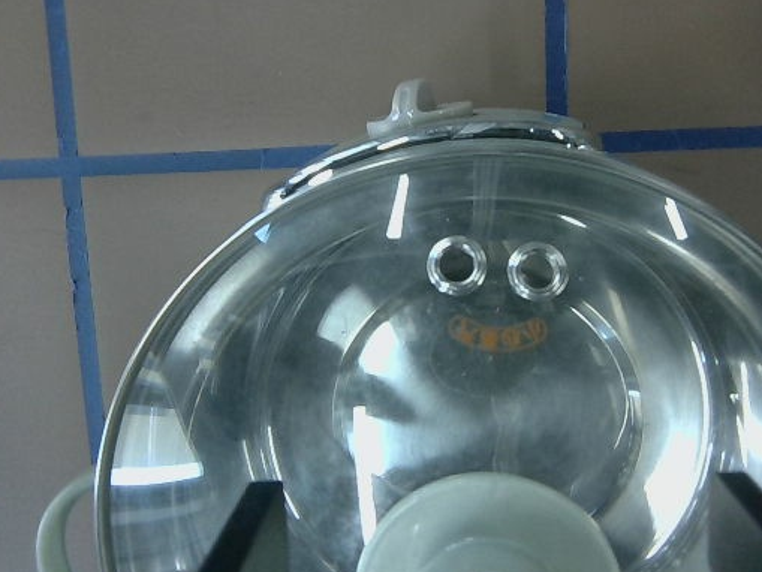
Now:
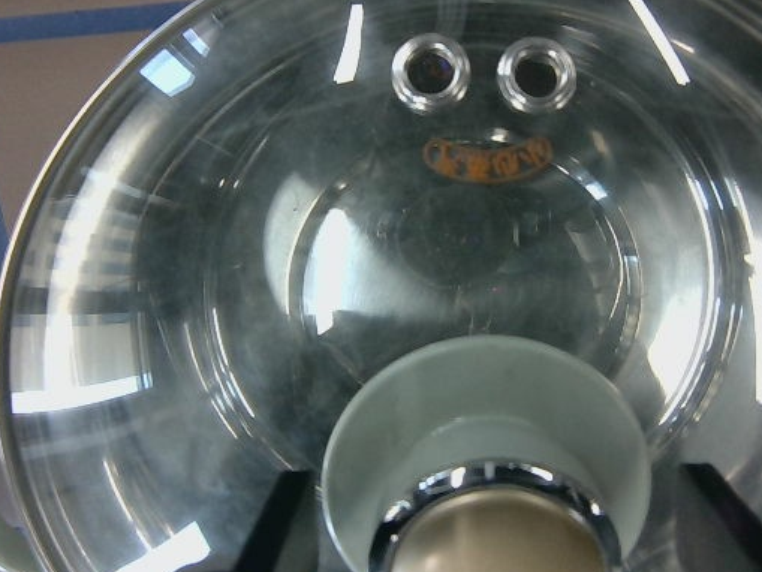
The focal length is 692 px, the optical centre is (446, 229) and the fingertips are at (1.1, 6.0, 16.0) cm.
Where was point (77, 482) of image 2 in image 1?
[148, 550]
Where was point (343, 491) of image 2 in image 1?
out of view
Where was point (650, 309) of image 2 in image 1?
[651, 441]
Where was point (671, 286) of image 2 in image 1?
[670, 424]
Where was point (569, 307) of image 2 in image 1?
[577, 438]
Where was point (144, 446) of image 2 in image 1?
[197, 527]
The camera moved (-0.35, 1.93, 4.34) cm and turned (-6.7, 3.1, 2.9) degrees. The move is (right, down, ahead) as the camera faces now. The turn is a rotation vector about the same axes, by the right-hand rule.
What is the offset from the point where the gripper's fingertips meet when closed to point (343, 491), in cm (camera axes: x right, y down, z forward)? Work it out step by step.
Match in image 1: out of view, so can't triangulate
Depth by eye ≈ 14.2 cm
Right of the camera = (x - centre x) * depth / focal length = (343 - 446) * 14.2 / 692 = -2.1 cm
Down from the camera = (y - centre y) * depth / focal length = (491 - 229) * 14.2 / 692 = 5.4 cm
Offset = (right, down, depth) - fingertips = (-2.1, 5.4, 14.2) - (1.1, 6.0, 16.0) = (-3.2, -0.6, -1.8) cm
Between the fingers? maybe
